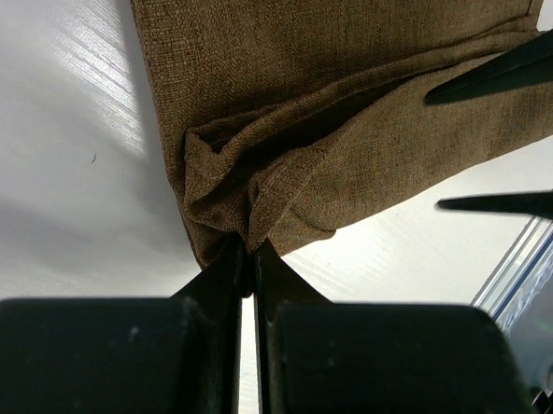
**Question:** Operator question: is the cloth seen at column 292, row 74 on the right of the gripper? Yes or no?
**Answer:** yes

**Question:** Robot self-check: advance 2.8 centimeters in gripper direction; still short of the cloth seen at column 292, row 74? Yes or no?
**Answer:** yes

